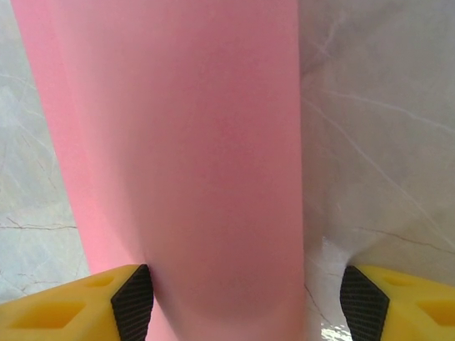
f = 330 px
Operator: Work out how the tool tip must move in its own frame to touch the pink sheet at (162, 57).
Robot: Go 20 mm left, 60 mm up and 9 mm forward.
